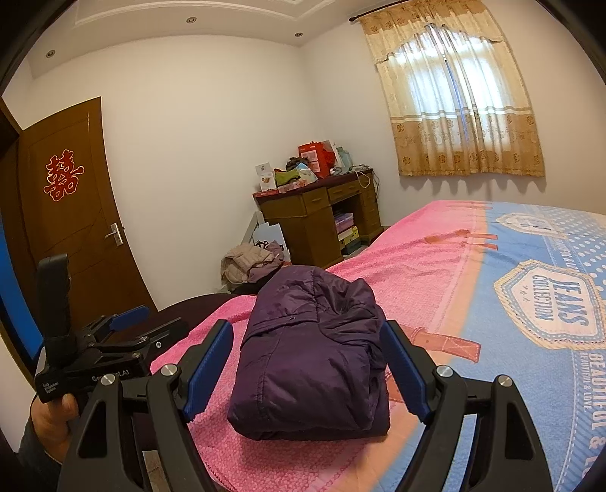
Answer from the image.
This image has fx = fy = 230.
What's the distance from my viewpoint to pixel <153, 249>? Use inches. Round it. 55
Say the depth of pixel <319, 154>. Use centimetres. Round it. 211
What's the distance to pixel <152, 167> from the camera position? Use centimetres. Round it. 129
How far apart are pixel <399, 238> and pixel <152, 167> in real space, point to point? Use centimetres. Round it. 163
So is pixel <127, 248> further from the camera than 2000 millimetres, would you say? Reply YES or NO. NO
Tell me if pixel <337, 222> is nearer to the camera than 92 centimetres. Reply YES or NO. NO
